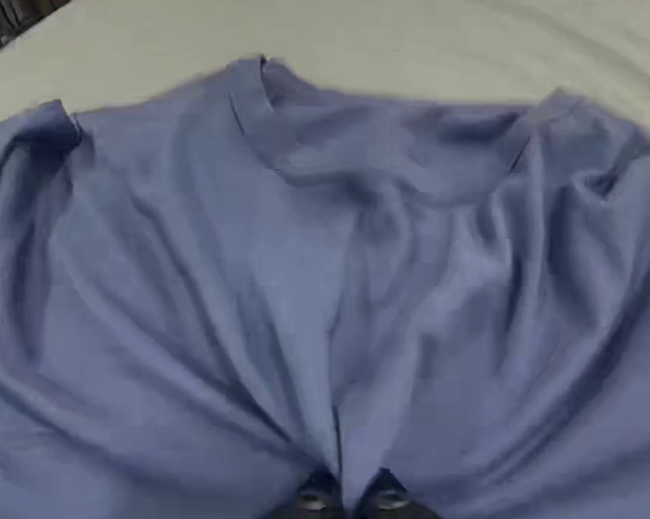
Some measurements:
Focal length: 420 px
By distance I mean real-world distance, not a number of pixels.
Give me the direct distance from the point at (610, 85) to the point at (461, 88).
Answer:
4.8 inches
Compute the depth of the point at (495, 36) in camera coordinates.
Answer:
10.9 inches
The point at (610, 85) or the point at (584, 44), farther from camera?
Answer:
the point at (584, 44)
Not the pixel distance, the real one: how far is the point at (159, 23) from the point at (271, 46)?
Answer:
6.4 inches
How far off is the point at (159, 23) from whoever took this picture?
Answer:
13.9 inches
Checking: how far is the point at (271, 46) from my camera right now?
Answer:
11.0 inches
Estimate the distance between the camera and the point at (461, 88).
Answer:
9.1 inches
